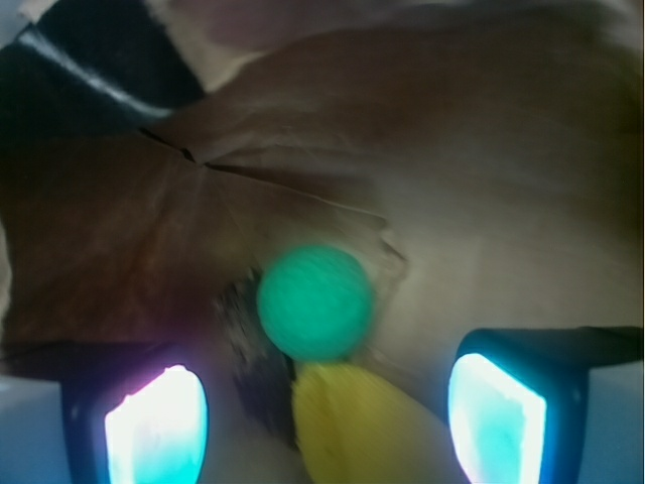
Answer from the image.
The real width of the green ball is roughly 38 mm.
